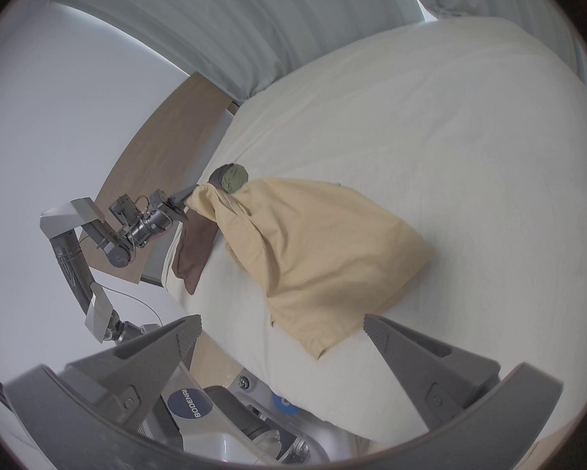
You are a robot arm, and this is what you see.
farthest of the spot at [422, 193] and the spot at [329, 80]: the spot at [329, 80]
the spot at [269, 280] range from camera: 26.8 centimetres
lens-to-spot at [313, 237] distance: 27.8 centimetres
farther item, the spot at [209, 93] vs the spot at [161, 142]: the spot at [209, 93]
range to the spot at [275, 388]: 25.7 centimetres
